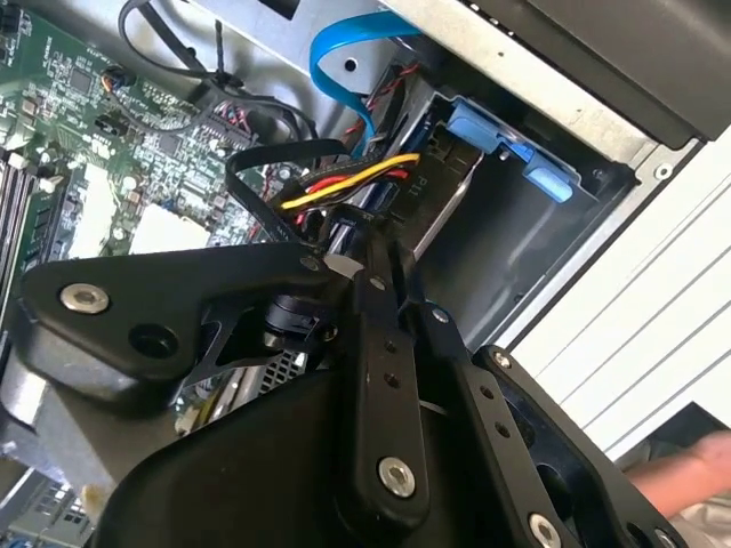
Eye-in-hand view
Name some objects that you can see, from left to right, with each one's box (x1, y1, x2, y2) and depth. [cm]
green motherboard: [0, 0, 257, 259], 30.1 cm
black power cable: [107, 89, 217, 135], 27.7 cm
black power cable: [118, 0, 319, 140], 26.8 cm
blue plastic drive bracket: [447, 100, 578, 203], 14.1 cm

